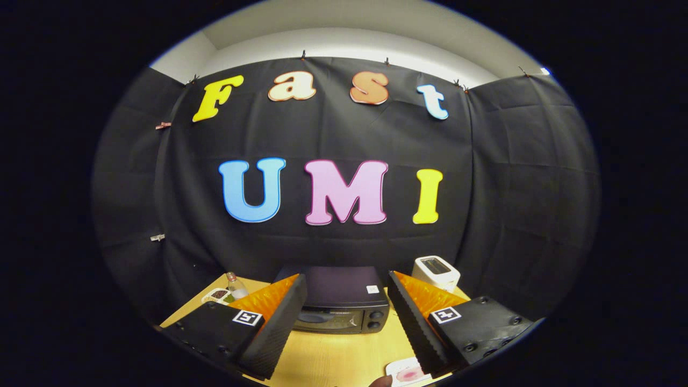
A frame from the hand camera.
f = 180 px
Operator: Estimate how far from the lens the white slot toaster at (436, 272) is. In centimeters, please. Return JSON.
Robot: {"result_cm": 52.4}
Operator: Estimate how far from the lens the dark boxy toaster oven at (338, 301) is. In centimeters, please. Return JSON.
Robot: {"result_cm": 36.8}
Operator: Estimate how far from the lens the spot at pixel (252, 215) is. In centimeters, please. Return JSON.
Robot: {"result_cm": 70.4}
